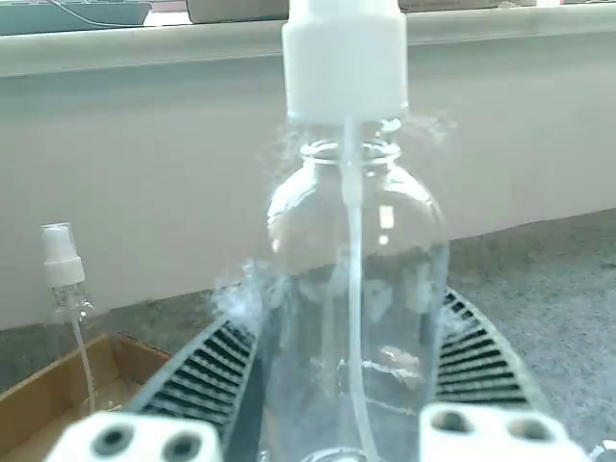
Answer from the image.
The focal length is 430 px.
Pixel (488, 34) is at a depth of 45.0 centimeters.
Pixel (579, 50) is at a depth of 50.6 centimeters.
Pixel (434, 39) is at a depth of 43.6 centimeters.
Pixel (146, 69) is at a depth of 39.2 centimeters.
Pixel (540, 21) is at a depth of 46.3 centimeters.
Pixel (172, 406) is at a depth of 8.2 centimeters.
